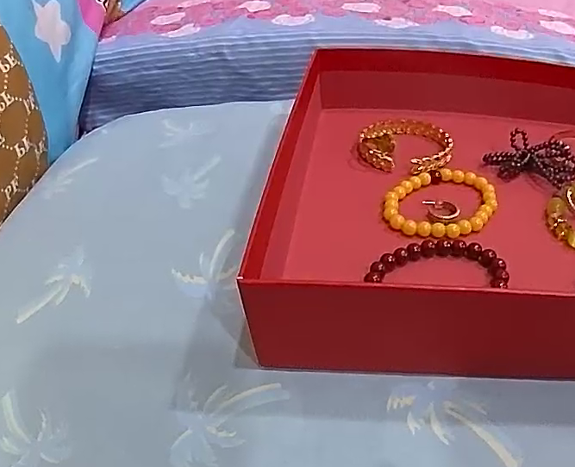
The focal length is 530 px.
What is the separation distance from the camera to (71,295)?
0.855 feet

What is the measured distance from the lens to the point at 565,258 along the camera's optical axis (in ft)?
0.805

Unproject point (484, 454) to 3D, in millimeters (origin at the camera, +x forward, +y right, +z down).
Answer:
(169, 71, 77)

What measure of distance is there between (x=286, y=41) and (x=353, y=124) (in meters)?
0.125

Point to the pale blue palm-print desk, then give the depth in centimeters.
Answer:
[316,463], 17.5 centimeters

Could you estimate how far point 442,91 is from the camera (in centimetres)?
36.4

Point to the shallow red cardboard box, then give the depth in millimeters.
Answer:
[505,337], 177 millimeters

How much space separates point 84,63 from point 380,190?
12.40 inches

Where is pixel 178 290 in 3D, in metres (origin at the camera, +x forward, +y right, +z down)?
(0.254, -0.053, 0.027)

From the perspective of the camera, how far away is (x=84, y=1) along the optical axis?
0.468 metres

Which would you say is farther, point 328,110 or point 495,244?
point 328,110

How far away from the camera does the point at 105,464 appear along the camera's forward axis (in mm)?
182

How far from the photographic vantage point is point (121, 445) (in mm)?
188

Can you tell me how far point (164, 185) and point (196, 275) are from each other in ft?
0.309

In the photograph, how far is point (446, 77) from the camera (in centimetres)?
35.7

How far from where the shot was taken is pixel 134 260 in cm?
27.6

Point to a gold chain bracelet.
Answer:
[403, 144]

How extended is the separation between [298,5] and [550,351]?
1.413 ft

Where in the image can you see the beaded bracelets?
[435, 204]

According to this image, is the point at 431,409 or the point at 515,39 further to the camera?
the point at 515,39

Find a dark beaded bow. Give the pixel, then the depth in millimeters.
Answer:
(528, 164), 306 millimeters

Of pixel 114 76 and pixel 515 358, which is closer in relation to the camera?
pixel 515 358
